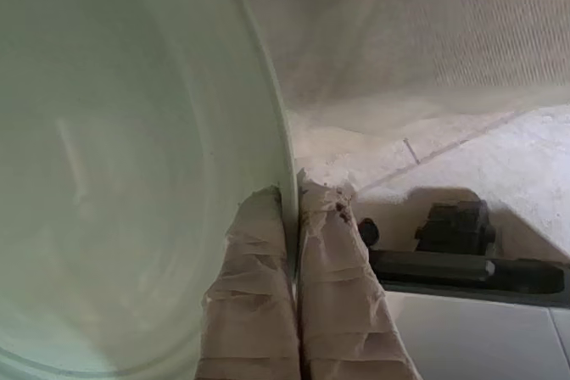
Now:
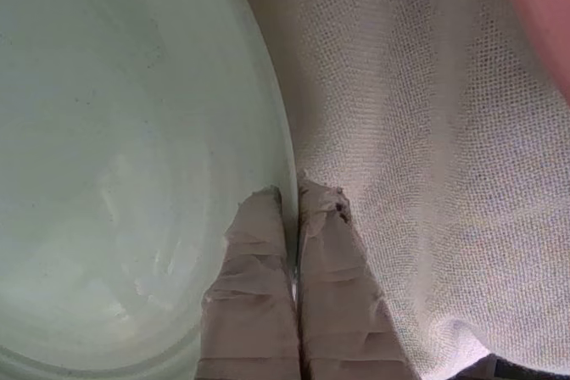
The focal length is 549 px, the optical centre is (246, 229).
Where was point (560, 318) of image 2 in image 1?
[302, 54]
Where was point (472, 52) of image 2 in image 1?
out of view
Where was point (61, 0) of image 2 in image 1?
out of view
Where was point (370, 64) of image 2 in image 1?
out of view
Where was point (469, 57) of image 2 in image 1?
out of view
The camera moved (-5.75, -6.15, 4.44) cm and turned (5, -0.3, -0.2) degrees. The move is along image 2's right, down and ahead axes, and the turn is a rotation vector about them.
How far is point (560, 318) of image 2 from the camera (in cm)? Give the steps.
In image 1: (302, 54)
Lens distortion: small
Without the rotation = (302, 54) rotated by (-5, 0.3, 0.2) degrees = (304, 106)
Shift in x = 304 − 560 = -256 px
Pixels from centre = 304 − 246 = 58 px
Depth = (focal length × move right − pixels from centre × move ahead) / shift = (549 × (-5.75) − 58 × 4.44) / (-256) = (-3156.75 − 257.52) / (-256) = -3414.27 / (-256) = 13.3 cm
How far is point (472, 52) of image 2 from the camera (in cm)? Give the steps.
In image 1: out of view, so can't triangulate
Depth ≈ 10.8 cm
